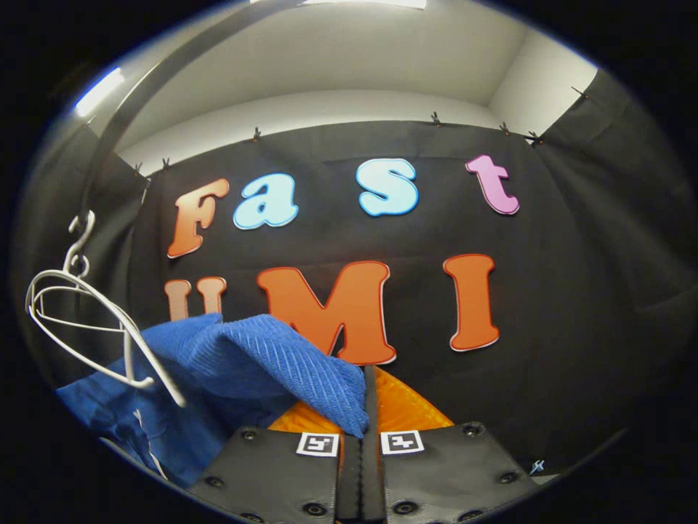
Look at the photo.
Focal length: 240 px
The surface at (x=366, y=122) — depth?
a) 50.5 centimetres b) 90.2 centimetres c) 28.3 centimetres d) 15.8 centimetres

b

The surface at (x=419, y=297): more than 100 centimetres from the lens or not?
a) Yes b) No

b

Is the distance from the camera to the surface at (x=451, y=378) smaller than the distance from the camera to the surface at (x=459, y=196)?
a) Yes b) No

a

